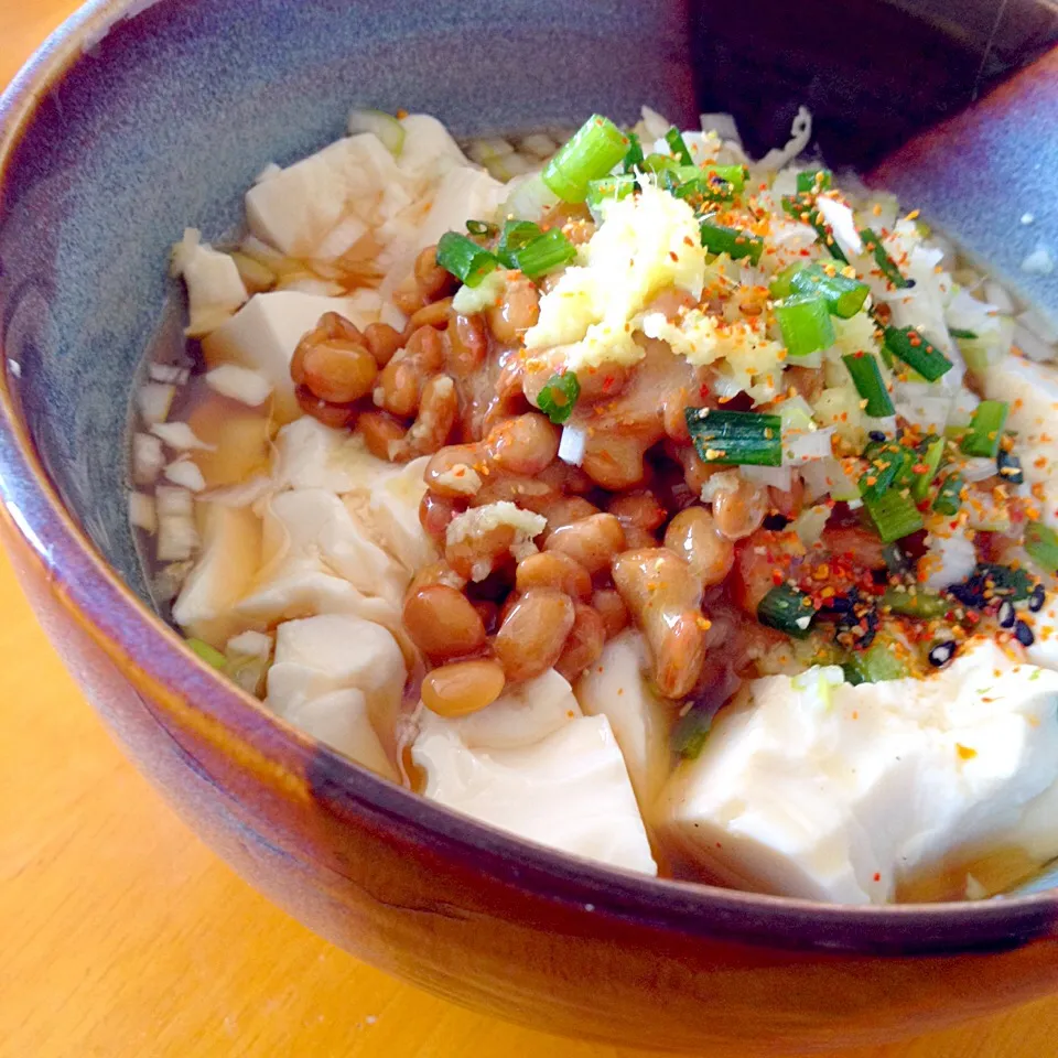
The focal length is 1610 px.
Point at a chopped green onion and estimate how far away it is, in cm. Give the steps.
Position in the image: (736, 436)
Edge pixels: (687, 427), (781, 445)
Apparent size = sqrt((781 - 687)^2 + (445 - 427)^2) = 96 px
Actual size: about 1.1 cm
Distance from the camera = focal length * actual size / apparent size = 1610 * 1.1 / 96 = 18.4 cm
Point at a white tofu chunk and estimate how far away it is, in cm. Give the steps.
Position in the image: (544, 789)
Edge pixels: (412, 749), (641, 820)
Apparent size = sqrt((641 - 412)^2 + (820 - 749)^2) = 240 px
Actual size: about 2.6 cm
Distance from the camera = focal length * actual size / apparent size = 1610 * 2.6 / 240 = 17.4 cm
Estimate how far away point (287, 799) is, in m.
0.138
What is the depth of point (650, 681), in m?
0.187
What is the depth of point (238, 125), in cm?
21.7
